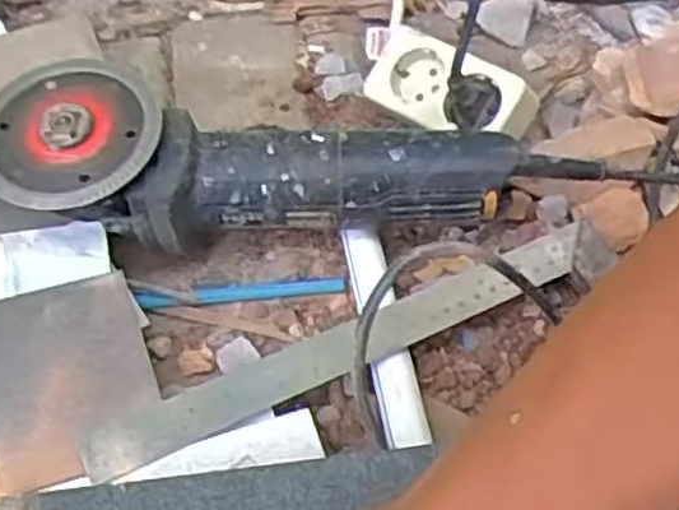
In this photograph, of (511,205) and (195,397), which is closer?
(195,397)

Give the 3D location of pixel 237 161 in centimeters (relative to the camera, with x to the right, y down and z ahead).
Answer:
(-5.6, -5.1, 49.5)

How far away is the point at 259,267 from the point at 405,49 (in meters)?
0.178

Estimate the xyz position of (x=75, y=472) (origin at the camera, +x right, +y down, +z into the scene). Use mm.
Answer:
(-121, 99, 415)

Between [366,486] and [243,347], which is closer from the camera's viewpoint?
[366,486]

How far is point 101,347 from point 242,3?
35.5 cm

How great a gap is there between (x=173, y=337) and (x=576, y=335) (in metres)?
0.302

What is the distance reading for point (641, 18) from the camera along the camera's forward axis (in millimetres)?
683

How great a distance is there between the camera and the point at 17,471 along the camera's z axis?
41.1cm

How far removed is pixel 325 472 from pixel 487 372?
0.544 feet

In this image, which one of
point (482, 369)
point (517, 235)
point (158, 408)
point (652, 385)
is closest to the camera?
point (652, 385)

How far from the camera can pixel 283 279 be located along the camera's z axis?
0.538 metres

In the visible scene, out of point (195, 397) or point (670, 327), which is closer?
point (670, 327)

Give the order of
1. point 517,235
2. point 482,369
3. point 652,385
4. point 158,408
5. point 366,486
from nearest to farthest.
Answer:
point 652,385 → point 366,486 → point 158,408 → point 482,369 → point 517,235

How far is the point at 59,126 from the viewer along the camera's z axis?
479mm

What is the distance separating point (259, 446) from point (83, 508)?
10.7cm

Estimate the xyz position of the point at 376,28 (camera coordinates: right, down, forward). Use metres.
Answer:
(0.028, -0.171, 0.686)

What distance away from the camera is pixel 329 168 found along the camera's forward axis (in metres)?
0.492

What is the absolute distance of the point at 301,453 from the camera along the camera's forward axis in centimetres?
43.4

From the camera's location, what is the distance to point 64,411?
42.8 centimetres

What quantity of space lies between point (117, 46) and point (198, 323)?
0.272 m

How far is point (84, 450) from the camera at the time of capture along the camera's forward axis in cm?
42.1

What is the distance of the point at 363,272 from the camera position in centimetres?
53.1
